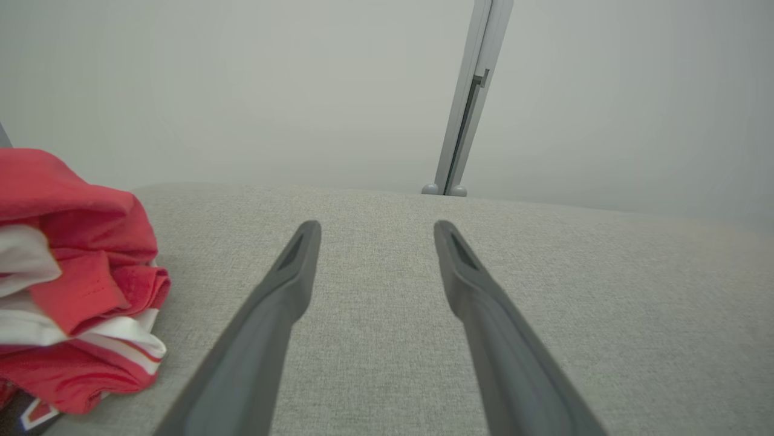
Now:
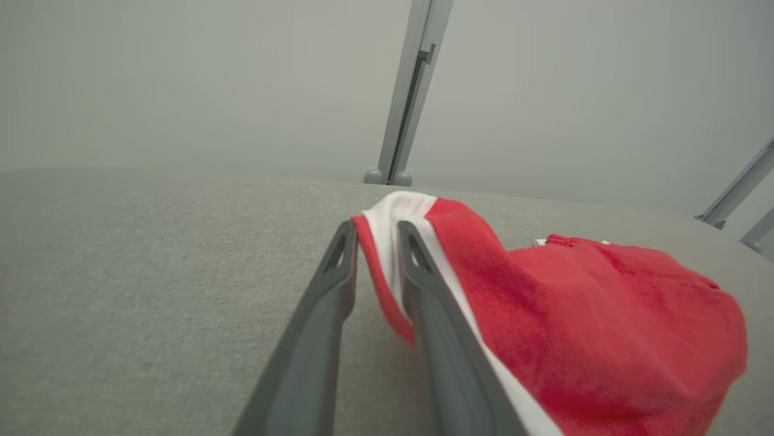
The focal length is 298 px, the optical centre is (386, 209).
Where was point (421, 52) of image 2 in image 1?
[475, 76]
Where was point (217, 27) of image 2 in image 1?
[303, 67]
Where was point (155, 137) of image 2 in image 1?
[248, 158]
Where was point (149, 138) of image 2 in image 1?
[243, 159]
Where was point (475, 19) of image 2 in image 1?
[527, 44]
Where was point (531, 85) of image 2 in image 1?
[584, 100]
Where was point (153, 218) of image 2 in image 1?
[273, 218]
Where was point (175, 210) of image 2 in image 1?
[287, 213]
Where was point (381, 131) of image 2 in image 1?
[438, 149]
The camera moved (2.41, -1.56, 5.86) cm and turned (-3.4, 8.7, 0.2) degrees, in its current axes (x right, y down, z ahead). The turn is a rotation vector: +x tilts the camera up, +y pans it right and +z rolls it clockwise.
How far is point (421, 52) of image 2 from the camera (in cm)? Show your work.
In image 1: (475, 76)
Lens distortion: small
Corrected for the turn = (475, 76) rotated by (3.4, -8.7, -0.2) degrees = (429, 59)
Parallax in x = 429 − 421 = 8 px, too small to triangulate
Depth by eye ≈ 54.0 cm
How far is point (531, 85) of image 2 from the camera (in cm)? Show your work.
In image 1: (584, 100)
Lens distortion: small
Corrected for the turn = (584, 100) rotated by (3.4, -8.7, -0.2) degrees = (527, 89)
Parallax in x = 527 − 531 = -4 px, too small to triangulate
Depth by eye ≈ 59.1 cm
